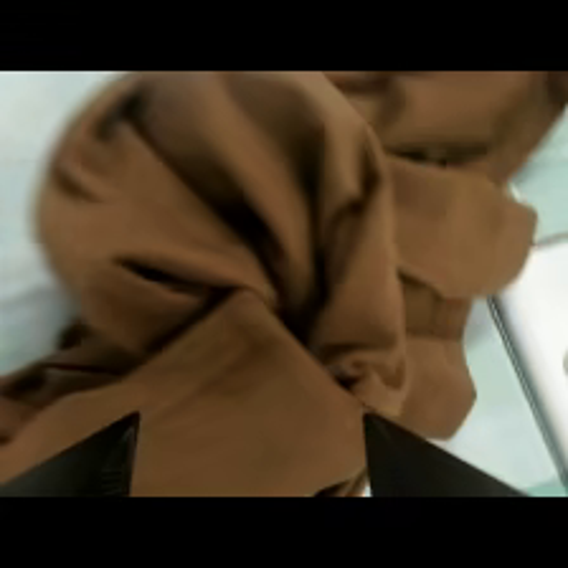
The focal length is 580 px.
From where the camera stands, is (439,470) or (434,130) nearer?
(439,470)

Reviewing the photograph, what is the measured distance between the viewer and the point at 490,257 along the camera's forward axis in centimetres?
30.0

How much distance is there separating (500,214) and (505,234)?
11mm

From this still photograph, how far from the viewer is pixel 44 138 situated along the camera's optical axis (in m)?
0.297

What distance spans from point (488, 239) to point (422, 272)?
0.042 meters

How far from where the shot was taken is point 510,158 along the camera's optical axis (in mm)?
326

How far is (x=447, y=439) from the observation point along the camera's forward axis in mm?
302

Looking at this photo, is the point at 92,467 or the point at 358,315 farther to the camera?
the point at 358,315

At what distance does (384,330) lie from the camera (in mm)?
258

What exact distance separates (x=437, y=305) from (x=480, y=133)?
103 millimetres

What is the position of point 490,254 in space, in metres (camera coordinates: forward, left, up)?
(0.300, -0.126, 0.031)

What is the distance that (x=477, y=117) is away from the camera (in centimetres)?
32.1

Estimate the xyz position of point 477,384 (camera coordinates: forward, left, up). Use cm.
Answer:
(31.2, -12.4, -3.7)

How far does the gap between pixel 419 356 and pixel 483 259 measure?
0.195ft

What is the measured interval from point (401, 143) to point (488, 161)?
53mm

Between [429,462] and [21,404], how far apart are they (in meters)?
0.191

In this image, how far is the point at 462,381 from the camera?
0.988ft

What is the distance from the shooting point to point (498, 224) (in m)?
0.302

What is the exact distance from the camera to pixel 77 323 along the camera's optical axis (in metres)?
0.282

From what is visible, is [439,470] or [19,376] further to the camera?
[19,376]

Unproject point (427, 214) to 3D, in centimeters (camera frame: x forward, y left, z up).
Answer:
(29.6, -9.2, 5.2)
